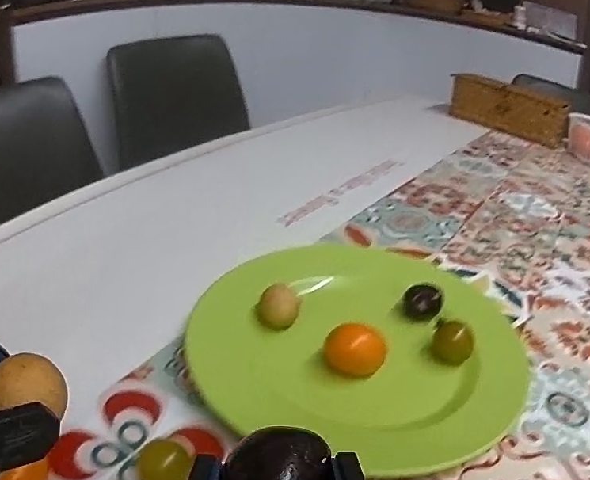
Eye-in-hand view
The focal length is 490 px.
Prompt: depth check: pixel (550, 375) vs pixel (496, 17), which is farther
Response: pixel (496, 17)

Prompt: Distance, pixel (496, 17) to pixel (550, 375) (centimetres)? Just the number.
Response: 197.5

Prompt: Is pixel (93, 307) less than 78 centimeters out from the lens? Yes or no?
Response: Yes.

